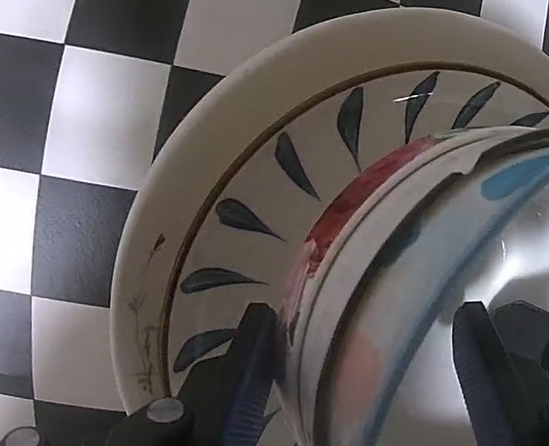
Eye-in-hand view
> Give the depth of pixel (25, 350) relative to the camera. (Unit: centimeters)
17.7 cm
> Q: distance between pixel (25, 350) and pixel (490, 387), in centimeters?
16.9 cm
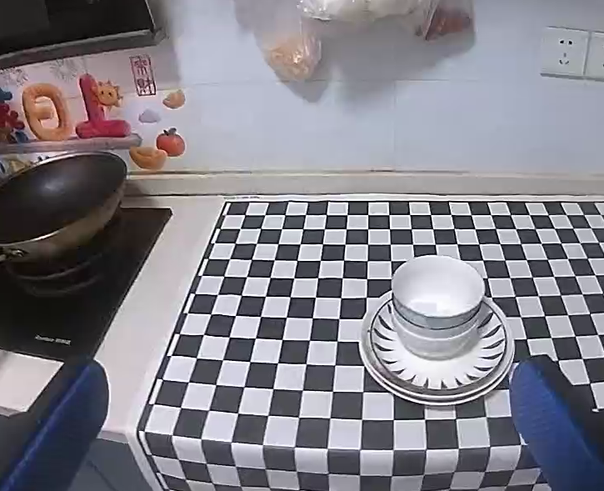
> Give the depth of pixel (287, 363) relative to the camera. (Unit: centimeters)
73.2 cm
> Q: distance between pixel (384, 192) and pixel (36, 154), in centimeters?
85.0 cm
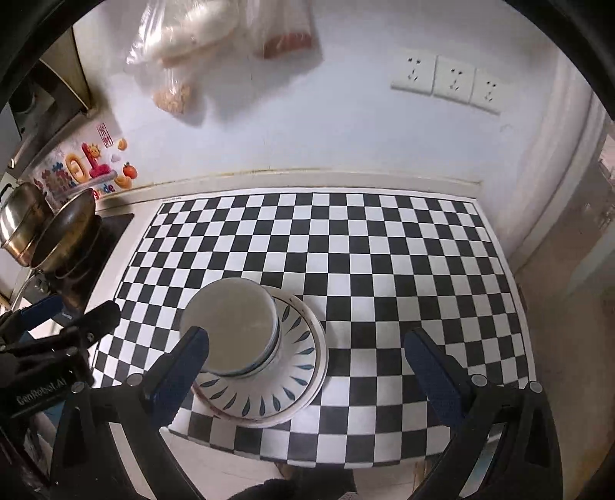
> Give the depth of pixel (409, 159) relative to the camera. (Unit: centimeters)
51.6 cm
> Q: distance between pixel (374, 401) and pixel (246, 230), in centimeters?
41.7 cm
